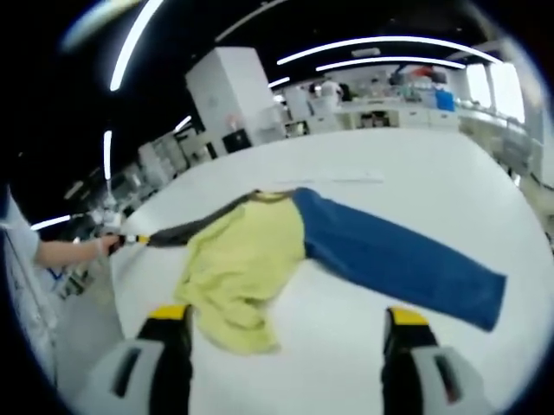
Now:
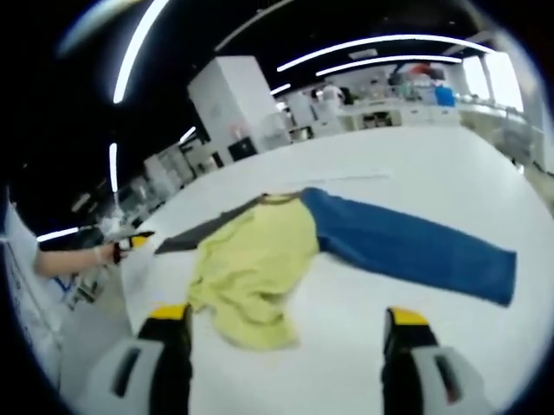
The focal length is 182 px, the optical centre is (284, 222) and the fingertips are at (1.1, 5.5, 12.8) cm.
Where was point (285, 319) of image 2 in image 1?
[266, 325]
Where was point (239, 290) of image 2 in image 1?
[225, 293]
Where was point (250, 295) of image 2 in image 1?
[235, 298]
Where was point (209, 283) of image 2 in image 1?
[196, 282]
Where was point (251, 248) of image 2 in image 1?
[239, 248]
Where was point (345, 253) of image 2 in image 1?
[331, 262]
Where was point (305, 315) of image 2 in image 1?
[288, 320]
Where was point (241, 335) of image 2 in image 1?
[224, 337]
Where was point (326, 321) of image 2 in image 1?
[308, 329]
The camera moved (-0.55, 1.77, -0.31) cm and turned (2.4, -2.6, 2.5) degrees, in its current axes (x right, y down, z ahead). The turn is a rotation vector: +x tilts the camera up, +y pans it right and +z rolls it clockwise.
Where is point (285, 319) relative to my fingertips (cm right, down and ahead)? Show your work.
Same point in image 1: (266, 325)
Lens distortion: too large to triangulate
Depth by eye ≈ 18.6 cm
Right of the camera ≈ 0.0 cm
Down from the camera ≈ 11.1 cm
Offset = (right, down, depth) − fingertips = (0.0, 11.1, 18.6) − (1.1, 5.5, 12.8) = (-1.1, 5.6, 5.8) cm
Would the fingertips close on that exact spot? no
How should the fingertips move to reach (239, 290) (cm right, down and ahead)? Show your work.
Same point in image 1: (225, 293)
Lens distortion: too large to triangulate
Depth by eye ≈ 23.0 cm
Right of the camera ≈ -6.2 cm
Down from the camera ≈ 9.3 cm
Offset = (right, down, depth) − fingertips = (-6.2, 9.3, 23.0) − (1.1, 5.5, 12.8) = (-7.3, 3.8, 10.2) cm
Would the fingertips close on that exact spot? no
